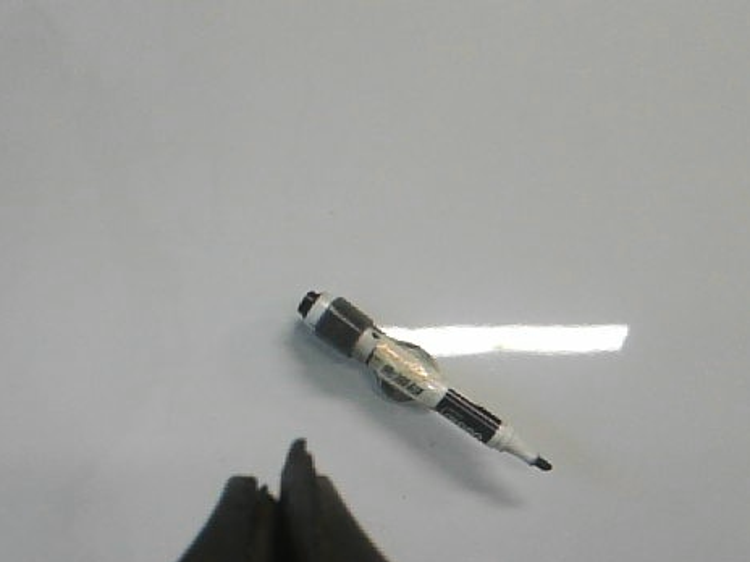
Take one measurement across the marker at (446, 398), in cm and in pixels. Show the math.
Actual size ≈ 13.8 cm
Endpoints: (301, 304), (550, 466)
Size in the image = √((550 − 301)² + (466 − 304)²) = 297 px
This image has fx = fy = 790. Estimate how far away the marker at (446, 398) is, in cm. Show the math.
Depth = focal length × actual size / size in the image = 790 × 13.8 / 297 = 36.7 cm
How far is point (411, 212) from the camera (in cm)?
40.1
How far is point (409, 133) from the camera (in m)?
0.403
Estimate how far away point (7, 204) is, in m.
0.408
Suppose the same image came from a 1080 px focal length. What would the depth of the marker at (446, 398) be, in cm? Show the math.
Depth = focal length × actual size / size in the image = 1080 × 13.8 / 297 = 50.2 cm
